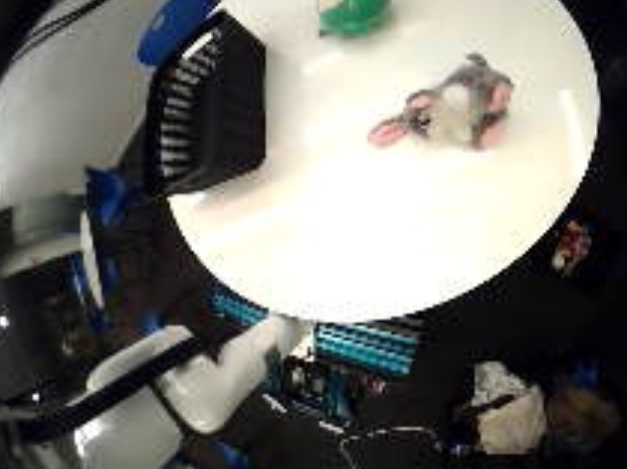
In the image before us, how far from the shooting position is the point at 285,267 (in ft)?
1.474

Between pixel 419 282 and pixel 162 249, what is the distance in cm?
276.7

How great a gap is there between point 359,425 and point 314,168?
5.624ft

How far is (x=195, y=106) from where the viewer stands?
1.843ft

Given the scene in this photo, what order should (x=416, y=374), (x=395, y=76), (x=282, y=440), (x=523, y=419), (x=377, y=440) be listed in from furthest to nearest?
(x=282, y=440) → (x=377, y=440) → (x=416, y=374) → (x=523, y=419) → (x=395, y=76)

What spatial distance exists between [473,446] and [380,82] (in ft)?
4.924

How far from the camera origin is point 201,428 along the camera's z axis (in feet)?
0.783

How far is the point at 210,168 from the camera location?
35.3cm

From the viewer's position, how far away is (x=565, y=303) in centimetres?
58.4

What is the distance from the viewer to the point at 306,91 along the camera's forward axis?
0.397 meters

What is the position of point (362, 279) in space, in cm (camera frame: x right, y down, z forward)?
(8.2, 7.5, 36.8)

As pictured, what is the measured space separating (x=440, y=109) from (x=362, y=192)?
17.1 centimetres

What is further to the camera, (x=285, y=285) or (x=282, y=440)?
(x=282, y=440)

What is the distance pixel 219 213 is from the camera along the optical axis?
535 mm

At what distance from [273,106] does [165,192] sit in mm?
269

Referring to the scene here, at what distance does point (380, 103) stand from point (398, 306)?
338 mm

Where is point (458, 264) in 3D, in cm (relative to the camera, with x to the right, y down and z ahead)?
(21.4, 4.0, 28.7)

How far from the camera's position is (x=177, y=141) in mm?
550

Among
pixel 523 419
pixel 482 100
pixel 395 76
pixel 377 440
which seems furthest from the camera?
pixel 377 440

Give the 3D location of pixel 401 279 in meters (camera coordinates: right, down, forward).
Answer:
(0.140, 0.070, 0.334)

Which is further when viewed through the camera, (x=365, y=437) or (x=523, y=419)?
(x=365, y=437)

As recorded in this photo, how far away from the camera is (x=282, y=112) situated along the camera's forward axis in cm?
42.6

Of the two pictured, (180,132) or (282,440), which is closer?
(180,132)
